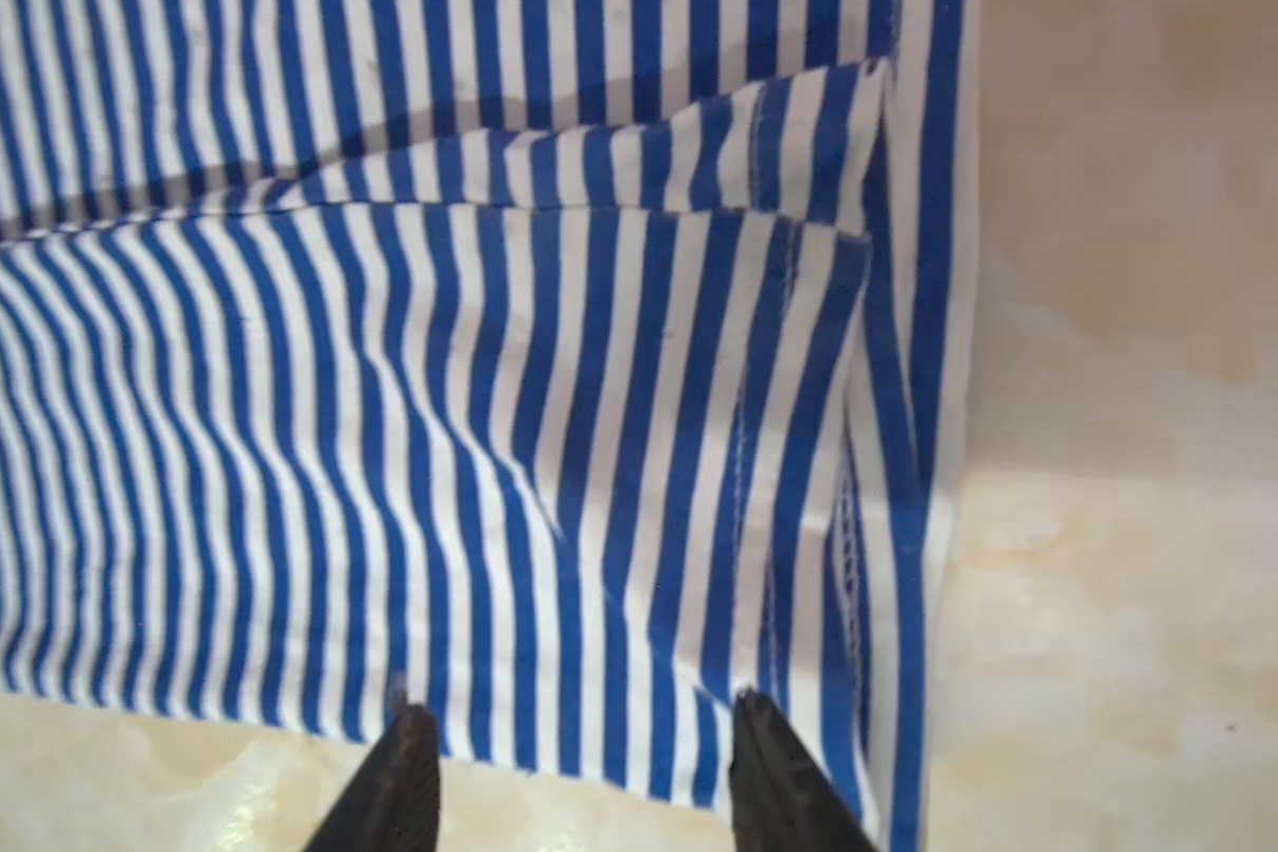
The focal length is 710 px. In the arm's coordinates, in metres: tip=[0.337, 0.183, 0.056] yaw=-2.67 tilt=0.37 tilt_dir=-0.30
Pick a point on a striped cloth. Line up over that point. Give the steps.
Striped cloth: at (281, 173)
Spot straight below the gripper: (652, 584)
Gap right in the picture ≈ -0.076 m
Gap up in the picture ≈ 0.070 m
Picture right, in the arm's axes = (cos(yaw), sin(yaw)) = (cos(-2.67), sin(-2.67)) = (-0.891, -0.454)
Picture up, in the arm's axes = (-sin(yaw), cos(yaw)) = (0.454, -0.891)
Move = gap right × picture right + gap up × picture up = -0.076 × (-0.891, -0.454) + 0.070 × (0.454, -0.891) = (0.099, -0.028) m
Target = tip + move = (0.337, 0.183) + (0.099, -0.028) = (0.436, 0.155) m
Distance to move = √(0.099² + (-0.028)²) = 0.103 m
Already lined up (within 0.02 m)? 0.103 ≥ 0.02, so no
